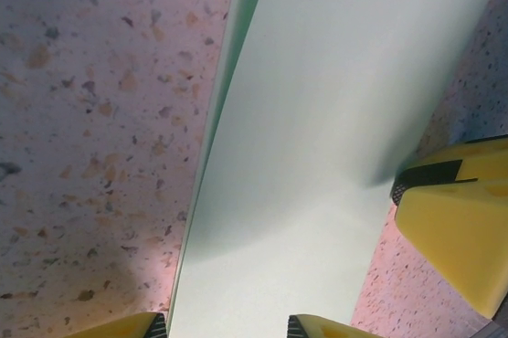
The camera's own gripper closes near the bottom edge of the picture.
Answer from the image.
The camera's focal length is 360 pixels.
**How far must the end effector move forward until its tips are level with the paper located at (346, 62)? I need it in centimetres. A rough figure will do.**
Around 4 cm

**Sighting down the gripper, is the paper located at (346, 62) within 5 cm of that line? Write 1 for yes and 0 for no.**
0

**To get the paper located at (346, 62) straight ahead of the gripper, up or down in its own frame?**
Up

